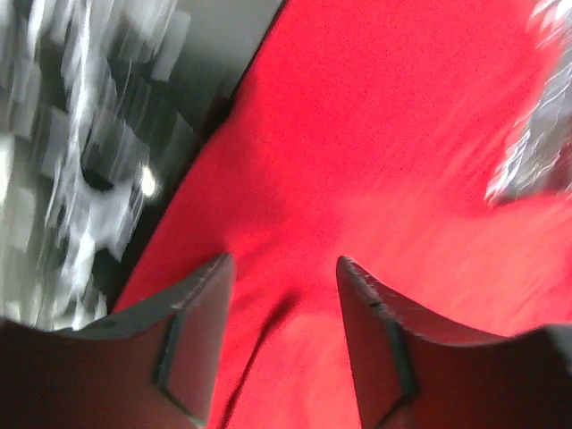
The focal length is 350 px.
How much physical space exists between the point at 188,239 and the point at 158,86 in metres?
0.06

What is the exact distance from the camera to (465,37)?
0.624 feet

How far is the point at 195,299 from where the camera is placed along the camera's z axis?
0.10 metres

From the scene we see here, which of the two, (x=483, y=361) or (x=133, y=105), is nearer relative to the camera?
(x=483, y=361)

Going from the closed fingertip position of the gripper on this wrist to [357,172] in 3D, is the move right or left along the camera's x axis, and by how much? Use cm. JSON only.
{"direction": "right", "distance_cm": 3.8}

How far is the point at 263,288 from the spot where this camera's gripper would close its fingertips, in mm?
26

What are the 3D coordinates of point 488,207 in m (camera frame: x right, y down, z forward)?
(0.154, -0.008, 0.265)

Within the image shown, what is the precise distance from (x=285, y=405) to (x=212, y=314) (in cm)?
12.3

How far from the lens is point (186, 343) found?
0.09 metres

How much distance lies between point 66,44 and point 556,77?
31.6 cm

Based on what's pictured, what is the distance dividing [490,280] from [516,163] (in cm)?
10.7

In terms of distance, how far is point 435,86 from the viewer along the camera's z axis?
0.624 feet

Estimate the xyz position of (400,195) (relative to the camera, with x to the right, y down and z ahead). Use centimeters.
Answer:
(6.6, -1.3, 20.3)

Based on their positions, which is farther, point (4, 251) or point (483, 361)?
point (4, 251)

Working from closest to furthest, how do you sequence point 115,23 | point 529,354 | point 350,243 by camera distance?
1. point 529,354
2. point 115,23
3. point 350,243

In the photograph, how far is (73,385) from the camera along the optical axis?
0.155ft

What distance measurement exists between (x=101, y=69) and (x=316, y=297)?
143 millimetres

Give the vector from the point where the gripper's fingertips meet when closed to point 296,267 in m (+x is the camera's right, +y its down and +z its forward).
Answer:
(0.006, 0.006, 0.026)

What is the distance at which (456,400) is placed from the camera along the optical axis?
0.05 metres

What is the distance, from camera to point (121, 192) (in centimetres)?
12.1

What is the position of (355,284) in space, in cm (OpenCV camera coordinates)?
(2.2, 2.2, 11.4)

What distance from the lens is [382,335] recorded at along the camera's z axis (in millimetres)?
82

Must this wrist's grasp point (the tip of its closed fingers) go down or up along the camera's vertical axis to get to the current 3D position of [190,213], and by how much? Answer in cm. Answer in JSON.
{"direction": "up", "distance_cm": 2.1}

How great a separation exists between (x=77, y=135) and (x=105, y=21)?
1.40 inches

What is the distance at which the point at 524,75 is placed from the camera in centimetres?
23.5

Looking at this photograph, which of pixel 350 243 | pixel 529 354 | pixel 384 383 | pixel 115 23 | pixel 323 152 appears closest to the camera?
pixel 529 354

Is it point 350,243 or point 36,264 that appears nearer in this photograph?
point 36,264
